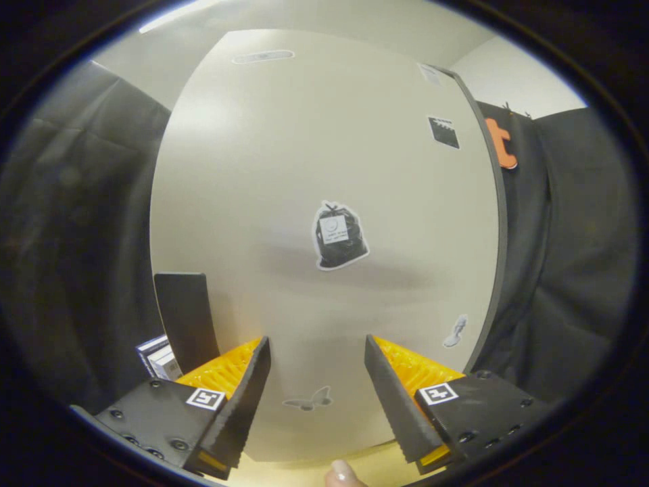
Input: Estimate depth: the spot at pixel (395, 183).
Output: 16.6 cm
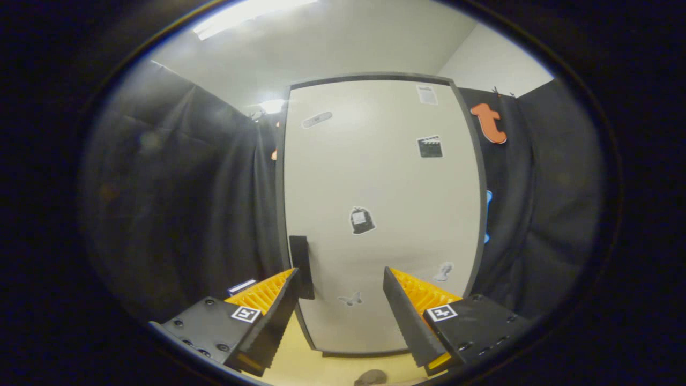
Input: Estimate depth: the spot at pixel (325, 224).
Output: 24.2 cm
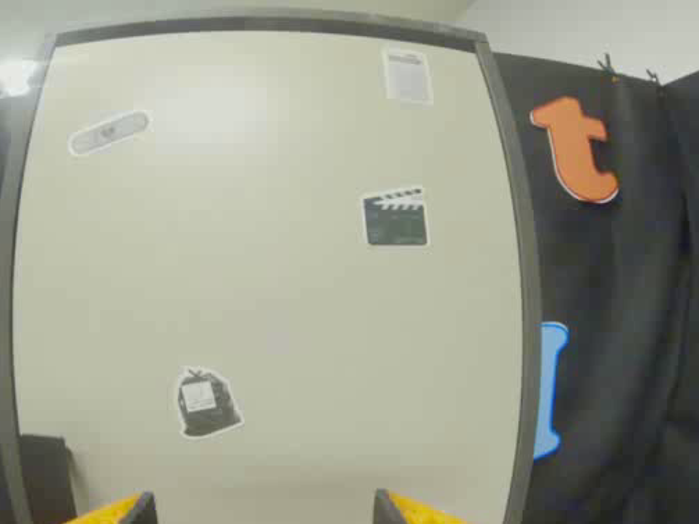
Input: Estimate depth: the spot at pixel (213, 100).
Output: 26.0 cm
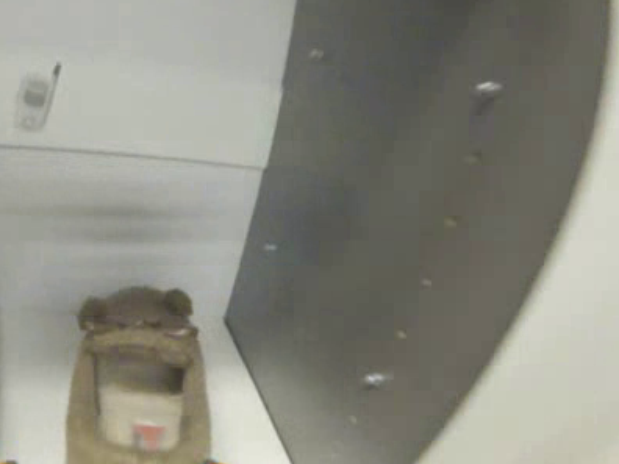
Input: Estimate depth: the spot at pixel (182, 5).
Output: 32.5 cm
